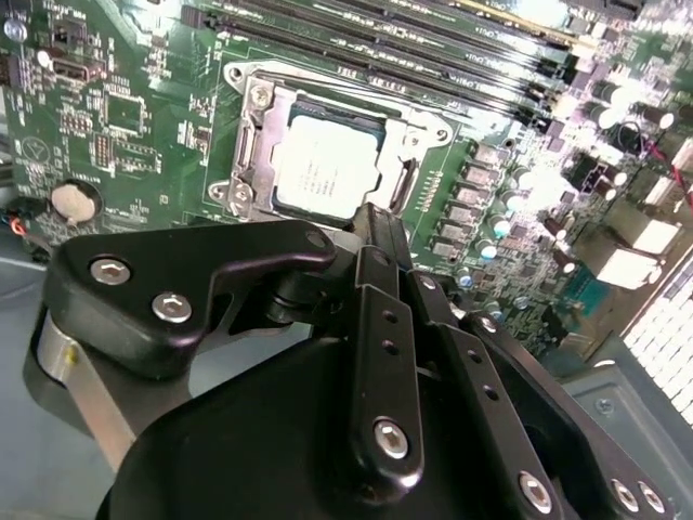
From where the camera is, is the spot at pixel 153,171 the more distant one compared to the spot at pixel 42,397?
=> yes
